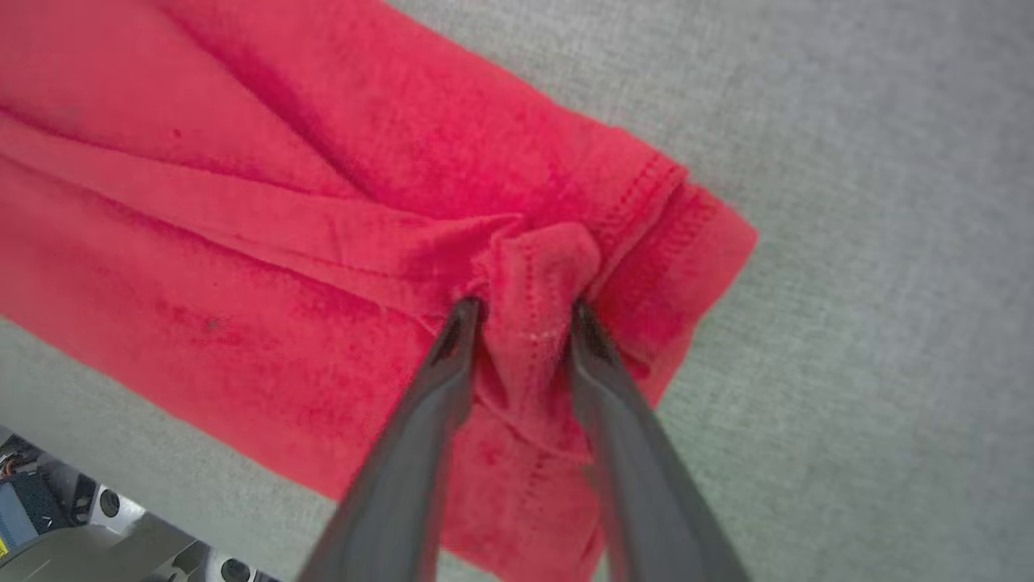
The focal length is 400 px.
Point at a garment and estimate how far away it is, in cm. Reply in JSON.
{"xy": [242, 202], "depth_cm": 10.9}
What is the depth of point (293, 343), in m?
0.12
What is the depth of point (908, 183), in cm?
9.6
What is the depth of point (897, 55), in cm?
9.4
